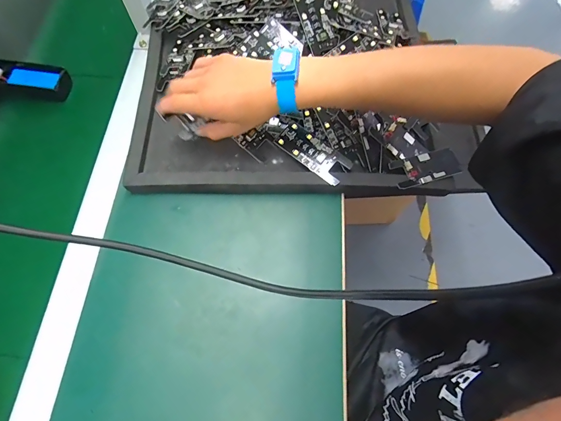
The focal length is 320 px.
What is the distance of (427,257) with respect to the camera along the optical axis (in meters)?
1.094

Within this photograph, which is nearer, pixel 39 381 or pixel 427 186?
pixel 39 381

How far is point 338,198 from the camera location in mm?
424

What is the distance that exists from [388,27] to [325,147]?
0.826ft

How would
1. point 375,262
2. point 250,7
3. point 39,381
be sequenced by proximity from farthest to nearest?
point 375,262 → point 250,7 → point 39,381

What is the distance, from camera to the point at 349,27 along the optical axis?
452 millimetres

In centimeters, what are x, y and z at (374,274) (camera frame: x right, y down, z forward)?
(34.0, 23.2, 115.8)

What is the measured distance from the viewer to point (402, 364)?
1.347ft

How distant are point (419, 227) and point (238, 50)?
90.9 cm

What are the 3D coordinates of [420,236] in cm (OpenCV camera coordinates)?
(49.2, 9.0, 111.9)

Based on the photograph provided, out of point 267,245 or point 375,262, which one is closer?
point 267,245

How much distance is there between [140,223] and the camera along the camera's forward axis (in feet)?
1.321

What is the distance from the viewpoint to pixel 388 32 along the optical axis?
0.495 meters

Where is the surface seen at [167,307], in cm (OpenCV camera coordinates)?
(-13.2, 11.3, 37.2)

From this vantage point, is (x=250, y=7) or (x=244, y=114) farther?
(x=250, y=7)

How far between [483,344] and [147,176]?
0.410 metres

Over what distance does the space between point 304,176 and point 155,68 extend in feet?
0.883

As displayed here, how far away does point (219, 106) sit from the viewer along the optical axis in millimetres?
345

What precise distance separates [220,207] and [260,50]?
0.223 metres

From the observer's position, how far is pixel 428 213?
1085 millimetres

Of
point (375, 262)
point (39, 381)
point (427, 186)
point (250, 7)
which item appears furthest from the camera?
point (375, 262)

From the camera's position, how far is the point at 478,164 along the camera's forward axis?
1.062ft

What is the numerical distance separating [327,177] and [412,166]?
11.6cm
